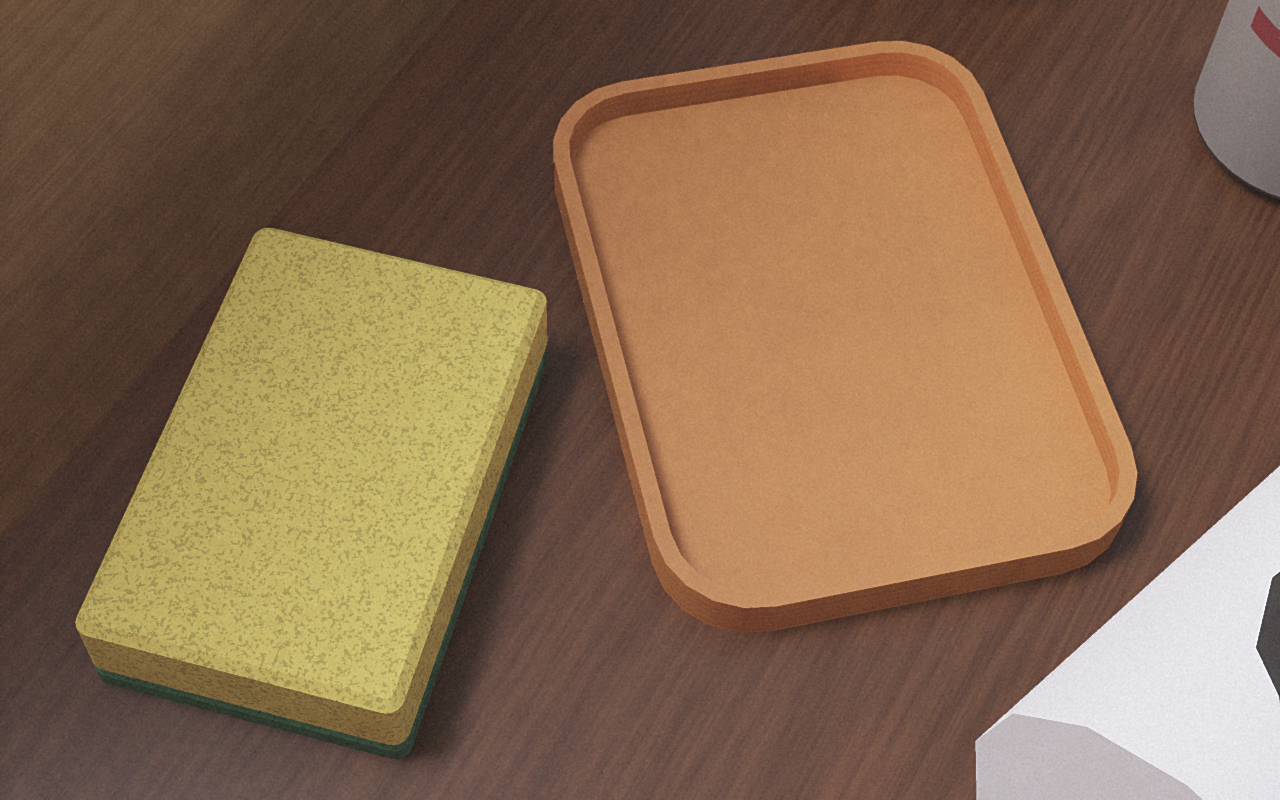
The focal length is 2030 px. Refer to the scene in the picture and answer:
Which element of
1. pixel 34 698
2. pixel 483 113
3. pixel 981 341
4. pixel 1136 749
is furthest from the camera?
pixel 483 113

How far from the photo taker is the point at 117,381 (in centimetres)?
59.0

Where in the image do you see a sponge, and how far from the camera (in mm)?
(321,493), 402 mm

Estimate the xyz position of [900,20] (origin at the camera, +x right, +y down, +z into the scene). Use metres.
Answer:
(0.065, -0.095, 0.507)

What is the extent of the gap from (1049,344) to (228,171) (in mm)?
260

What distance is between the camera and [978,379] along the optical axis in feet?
1.465

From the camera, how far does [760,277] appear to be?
0.460 metres

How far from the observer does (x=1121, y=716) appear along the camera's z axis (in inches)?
8.16

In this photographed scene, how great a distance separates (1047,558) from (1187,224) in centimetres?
10.4

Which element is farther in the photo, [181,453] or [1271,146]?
[1271,146]

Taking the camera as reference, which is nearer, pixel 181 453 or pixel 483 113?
pixel 181 453

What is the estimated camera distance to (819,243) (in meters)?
0.466

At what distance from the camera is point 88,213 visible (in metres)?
0.536

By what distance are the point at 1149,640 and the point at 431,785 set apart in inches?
8.23

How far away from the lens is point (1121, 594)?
0.422 m

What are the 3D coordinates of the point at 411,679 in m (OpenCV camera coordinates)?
(-0.043, 0.053, 0.383)

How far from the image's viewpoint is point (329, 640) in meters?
0.385

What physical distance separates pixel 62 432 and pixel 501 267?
0.177 meters
